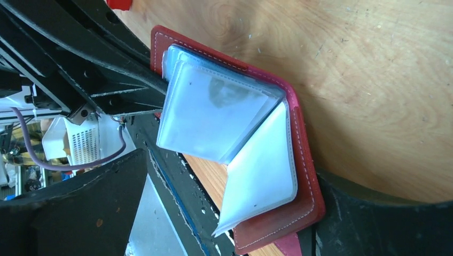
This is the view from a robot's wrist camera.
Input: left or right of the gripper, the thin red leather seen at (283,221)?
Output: Right.
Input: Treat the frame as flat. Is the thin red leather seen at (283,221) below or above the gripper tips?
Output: Below.
